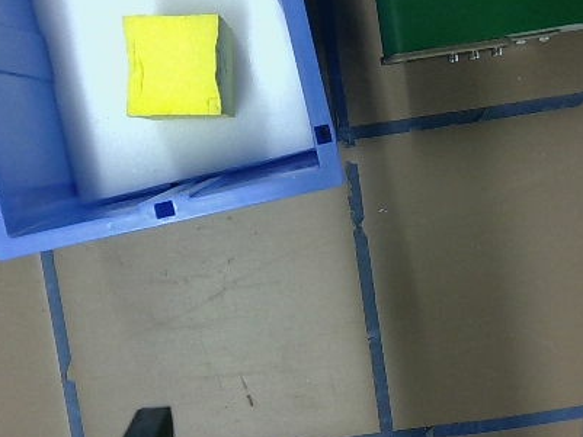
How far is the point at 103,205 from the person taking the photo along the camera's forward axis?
50.2cm

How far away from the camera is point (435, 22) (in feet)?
1.358

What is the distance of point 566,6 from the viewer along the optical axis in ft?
1.335

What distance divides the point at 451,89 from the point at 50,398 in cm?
39.7

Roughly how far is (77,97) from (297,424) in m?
0.303

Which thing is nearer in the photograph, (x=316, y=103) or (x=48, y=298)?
(x=316, y=103)

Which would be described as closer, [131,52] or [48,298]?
[131,52]

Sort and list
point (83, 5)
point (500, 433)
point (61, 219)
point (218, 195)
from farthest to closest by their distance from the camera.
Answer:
1. point (500, 433)
2. point (83, 5)
3. point (61, 219)
4. point (218, 195)

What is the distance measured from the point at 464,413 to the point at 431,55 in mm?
283

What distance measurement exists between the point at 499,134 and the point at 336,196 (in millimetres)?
131

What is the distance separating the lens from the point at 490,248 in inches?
20.08

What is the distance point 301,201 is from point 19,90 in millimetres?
211

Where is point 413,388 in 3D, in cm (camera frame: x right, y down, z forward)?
(9.6, 13.3, 53.1)

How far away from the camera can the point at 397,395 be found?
53.3 cm

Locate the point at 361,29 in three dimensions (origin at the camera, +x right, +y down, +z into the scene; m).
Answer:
(0.052, -0.141, 0.492)

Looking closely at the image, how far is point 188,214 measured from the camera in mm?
382

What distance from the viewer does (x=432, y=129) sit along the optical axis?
50.0 centimetres

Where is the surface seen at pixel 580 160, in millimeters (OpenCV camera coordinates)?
(218, -44, 495)

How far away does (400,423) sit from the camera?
0.536 m

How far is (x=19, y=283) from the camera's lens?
542mm

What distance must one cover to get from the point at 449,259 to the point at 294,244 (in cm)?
12.0

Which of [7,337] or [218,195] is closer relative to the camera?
[218,195]

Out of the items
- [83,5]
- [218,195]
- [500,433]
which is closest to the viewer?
[218,195]
